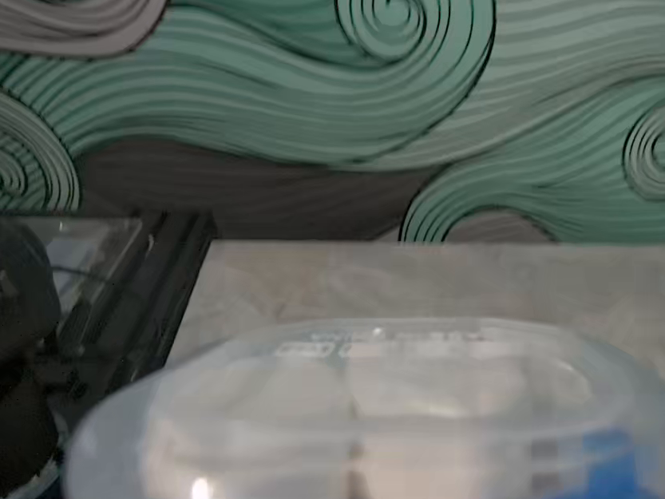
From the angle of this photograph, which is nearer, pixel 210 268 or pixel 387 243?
pixel 210 268

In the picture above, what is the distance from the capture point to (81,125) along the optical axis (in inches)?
21.99

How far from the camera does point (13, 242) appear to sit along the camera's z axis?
0.248 meters

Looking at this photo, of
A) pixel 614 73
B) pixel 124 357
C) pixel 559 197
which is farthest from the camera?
pixel 559 197

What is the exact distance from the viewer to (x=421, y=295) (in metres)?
0.477

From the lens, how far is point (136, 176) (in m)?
0.578

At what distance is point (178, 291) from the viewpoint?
18.78 inches

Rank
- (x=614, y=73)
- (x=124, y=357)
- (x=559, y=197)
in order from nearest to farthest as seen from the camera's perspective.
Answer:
(x=124, y=357)
(x=614, y=73)
(x=559, y=197)

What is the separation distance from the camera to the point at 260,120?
546 mm

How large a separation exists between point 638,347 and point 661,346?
0.020 meters

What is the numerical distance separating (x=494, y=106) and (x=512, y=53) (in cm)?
4.5

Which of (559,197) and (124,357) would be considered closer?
(124,357)

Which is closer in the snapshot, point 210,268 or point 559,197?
point 210,268

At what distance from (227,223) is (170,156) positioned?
8.0 cm

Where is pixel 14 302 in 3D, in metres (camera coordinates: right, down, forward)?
(-0.132, 0.023, 0.242)

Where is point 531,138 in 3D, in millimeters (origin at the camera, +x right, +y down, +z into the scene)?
(202, -101, 540)

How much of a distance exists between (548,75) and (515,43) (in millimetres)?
44

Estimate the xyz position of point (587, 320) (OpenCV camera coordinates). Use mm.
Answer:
(223, 58, 442)

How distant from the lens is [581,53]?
0.506 m

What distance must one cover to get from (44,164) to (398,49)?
360 mm

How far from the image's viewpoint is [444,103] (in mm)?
531

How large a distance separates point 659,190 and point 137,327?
1.730ft

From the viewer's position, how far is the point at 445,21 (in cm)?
50.1
